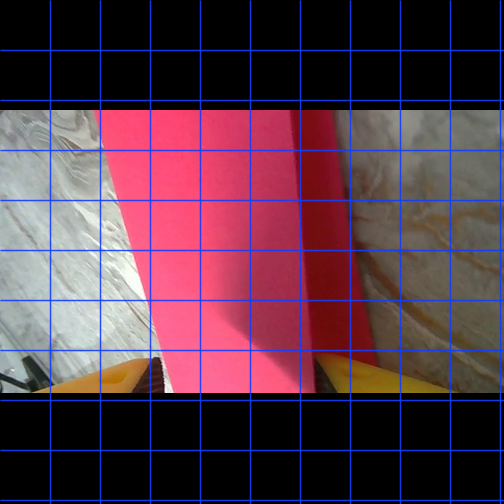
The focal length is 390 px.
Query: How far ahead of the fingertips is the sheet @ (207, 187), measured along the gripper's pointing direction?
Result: 2.7 cm
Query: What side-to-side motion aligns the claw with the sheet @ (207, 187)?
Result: 0.6 cm left
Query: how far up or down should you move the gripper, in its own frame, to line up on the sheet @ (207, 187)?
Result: 3.8 cm up
